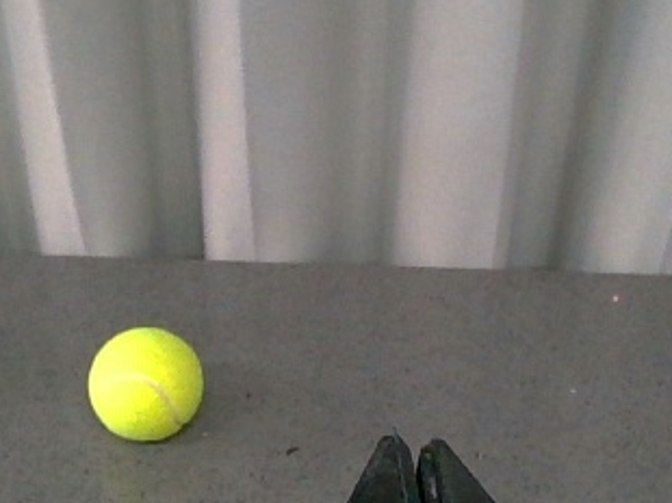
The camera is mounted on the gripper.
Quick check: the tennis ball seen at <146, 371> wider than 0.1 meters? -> no
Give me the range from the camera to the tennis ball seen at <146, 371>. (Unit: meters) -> 0.496
